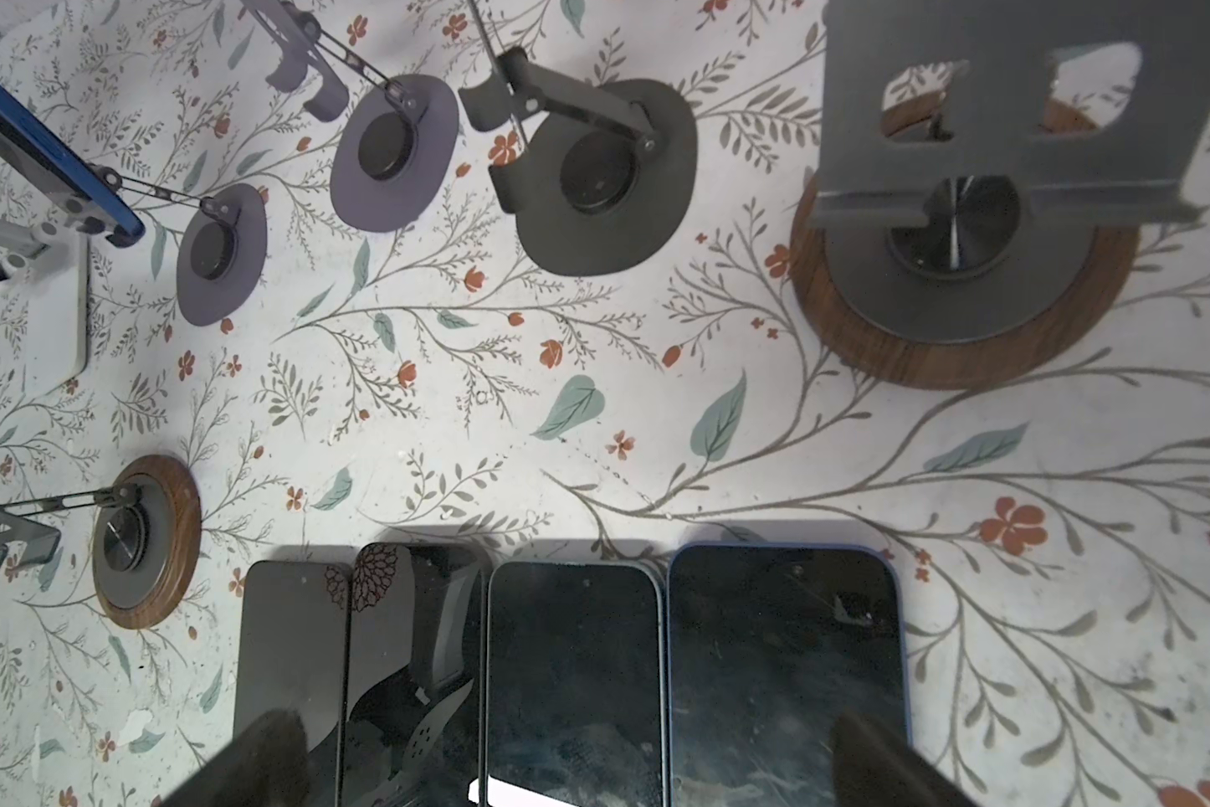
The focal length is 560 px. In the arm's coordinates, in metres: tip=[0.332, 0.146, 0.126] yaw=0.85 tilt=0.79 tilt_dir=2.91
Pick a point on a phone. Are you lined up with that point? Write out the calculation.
Phone: pixel (567, 791)
Where the gripper would land if lowered vertically: (705, 656)
Error right in the image ≈ -0.052 m
Error up in the image ≈ -0.047 m
Image right, in the arm's axes = (cos(yaw), sin(yaw)) = (cos(0.85), sin(0.85)) = (0.660, 0.751)
Image up, in the arm's axes = (-sin(yaw), cos(yaw)) = (-0.751, 0.660)
Move = error right · image right + error up · image up = -0.052 · (0.660, 0.751) + (-0.047) · (-0.751, 0.660) = (0.001, -0.070) m
Goal = tip + move = (0.332, 0.146) + (0.001, -0.070) = (0.333, 0.076) m
Distance to move = √(0.001² + (-0.070)²) = 0.070 m
Lined up (within 0.02 m)? 0.070 ≥ 0.02, so no
